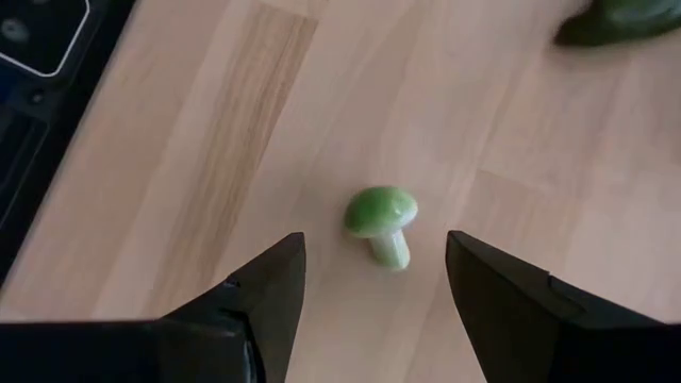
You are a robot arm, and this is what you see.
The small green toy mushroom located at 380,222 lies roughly one inch from the fingertips.
